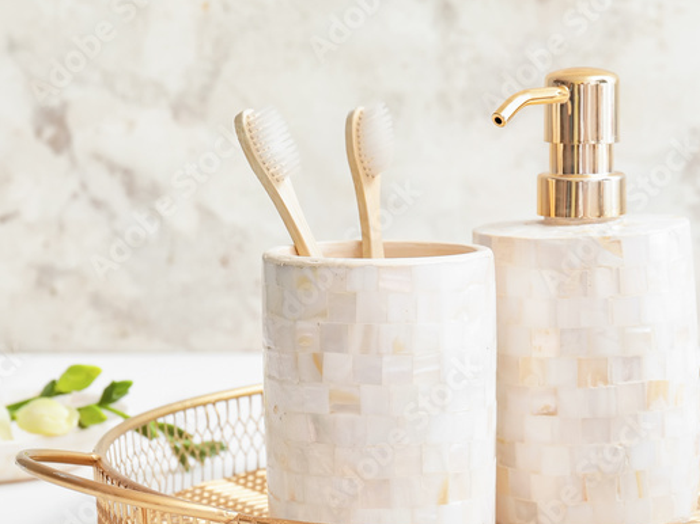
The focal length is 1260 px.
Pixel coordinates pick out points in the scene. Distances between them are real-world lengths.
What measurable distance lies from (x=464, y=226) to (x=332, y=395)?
709 millimetres

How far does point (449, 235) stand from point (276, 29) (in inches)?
9.9

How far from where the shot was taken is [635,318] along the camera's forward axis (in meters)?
0.54

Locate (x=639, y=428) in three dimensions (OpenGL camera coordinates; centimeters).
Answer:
(13, -7, -54)

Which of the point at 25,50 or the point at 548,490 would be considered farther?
the point at 25,50

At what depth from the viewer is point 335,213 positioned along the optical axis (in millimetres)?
1197

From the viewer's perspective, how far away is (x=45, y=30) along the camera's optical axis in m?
1.18

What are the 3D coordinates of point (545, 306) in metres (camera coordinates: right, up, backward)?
(0.08, -0.02, -0.54)

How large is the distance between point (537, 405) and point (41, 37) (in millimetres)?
784

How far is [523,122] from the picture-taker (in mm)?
1149

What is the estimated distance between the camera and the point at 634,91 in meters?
1.15

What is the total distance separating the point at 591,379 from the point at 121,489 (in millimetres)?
200

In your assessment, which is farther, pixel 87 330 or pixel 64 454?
pixel 87 330

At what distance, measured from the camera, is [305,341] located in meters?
0.50

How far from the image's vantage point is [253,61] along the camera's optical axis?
1174 millimetres

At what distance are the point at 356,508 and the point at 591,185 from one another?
182 millimetres

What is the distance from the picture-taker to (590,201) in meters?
0.56

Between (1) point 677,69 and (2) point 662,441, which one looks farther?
(1) point 677,69

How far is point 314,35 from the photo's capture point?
1161 millimetres

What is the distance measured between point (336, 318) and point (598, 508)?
0.15 metres

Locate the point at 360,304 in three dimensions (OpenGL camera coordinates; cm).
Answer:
(0, -2, -48)
